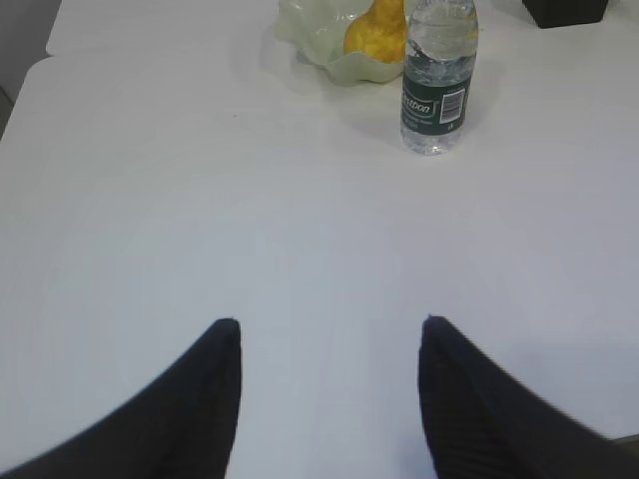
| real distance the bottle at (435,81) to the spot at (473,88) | 5.8 in. |
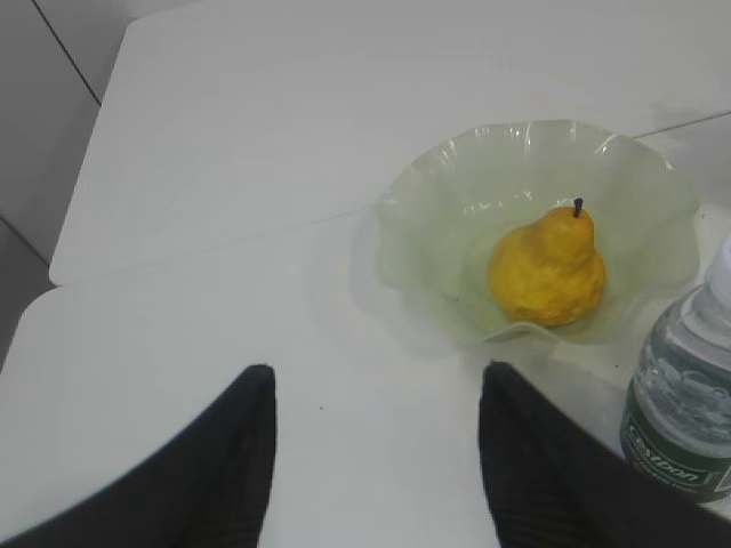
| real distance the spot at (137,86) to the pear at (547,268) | 25.2 in. |
